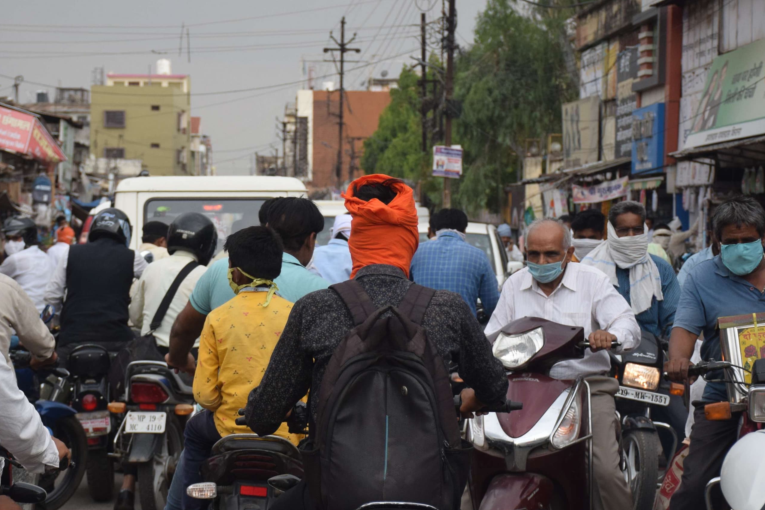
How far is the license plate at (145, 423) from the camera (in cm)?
684.0
